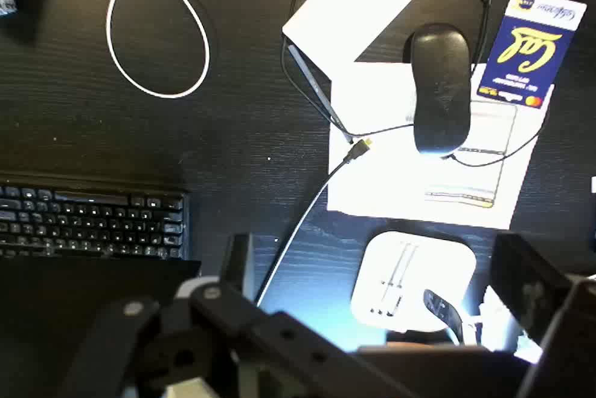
What's the depth to the mouse at (x=441, y=61)?
A) 95.7 centimeters
B) 298.2 centimeters
C) 168.9 centimeters
D) 54.2 centimeters
D

To grasp the mouse at (x=441, y=61), what opening width is needed?
A) 55.8 centimeters
B) 6.4 centimeters
C) 13.1 centimeters
D) 27.1 centimeters
B

Estimate the actual length of the mouse at (x=441, y=61).
A) 16.2 centimeters
B) 10.5 centimeters
A

